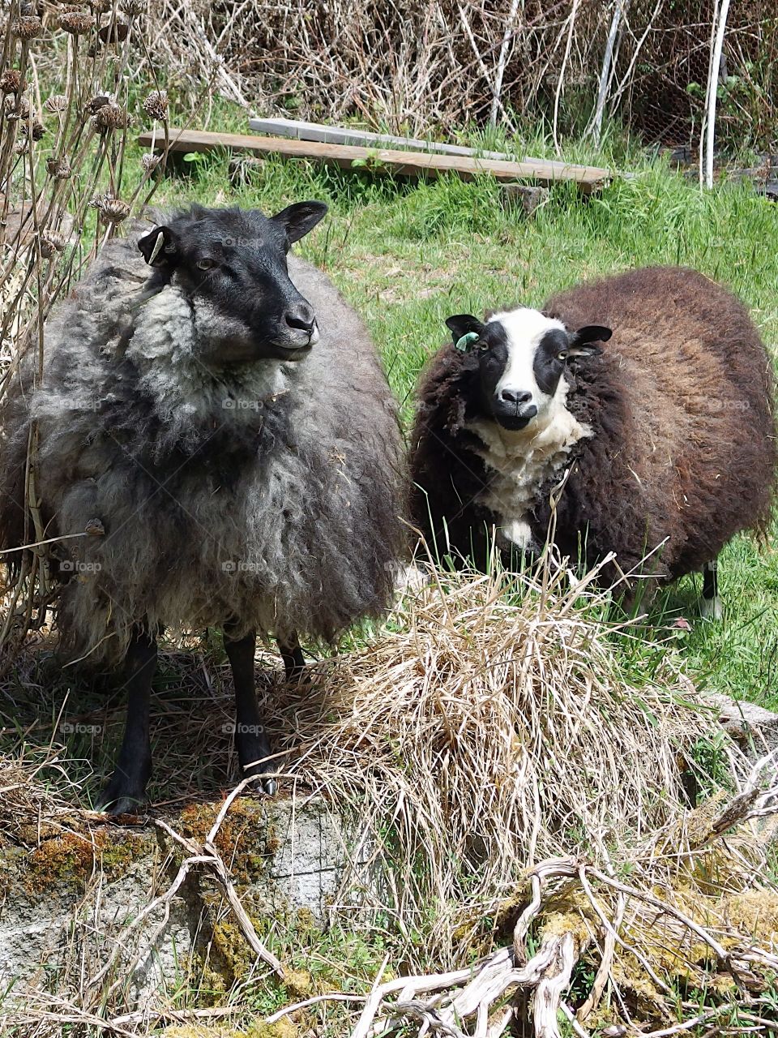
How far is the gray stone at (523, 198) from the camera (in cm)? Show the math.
Opposite edges: (499, 195), (548, 200)
Real span ~ 37.3 cm
Span in pixels = sqrt((548 - 499)**2 + (200 - 195)**2) = 49 px
Focal length ~ 1190 px
Distance from the camera = focal length * real span / span in pixels = 1190 * 37.3 / 49 = 905.9 cm
